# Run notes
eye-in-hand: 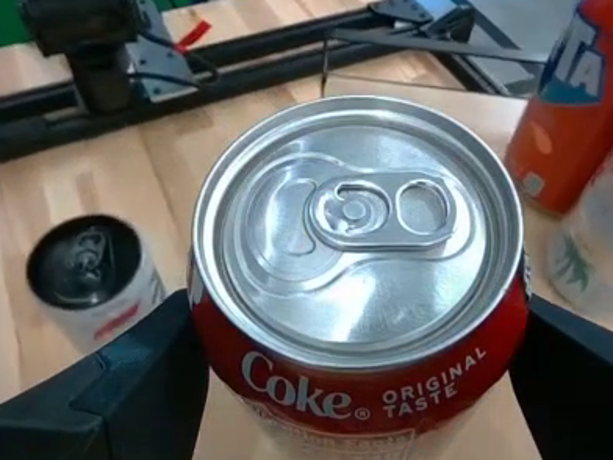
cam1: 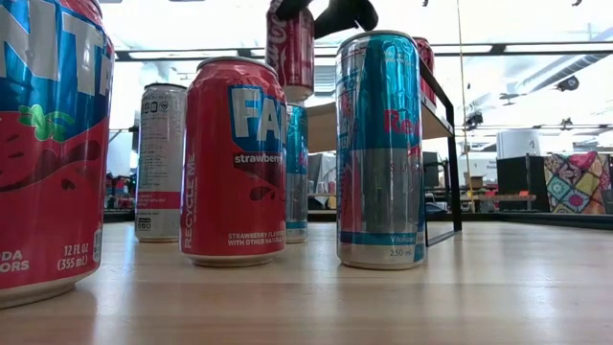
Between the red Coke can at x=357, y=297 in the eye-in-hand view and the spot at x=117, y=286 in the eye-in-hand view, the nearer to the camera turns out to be the red Coke can at x=357, y=297 in the eye-in-hand view.
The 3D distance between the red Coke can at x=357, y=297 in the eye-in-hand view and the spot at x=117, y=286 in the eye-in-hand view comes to 189 mm.
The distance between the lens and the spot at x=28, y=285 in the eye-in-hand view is 238 mm.
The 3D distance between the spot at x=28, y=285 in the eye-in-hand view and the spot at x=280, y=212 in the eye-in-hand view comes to 197 mm.
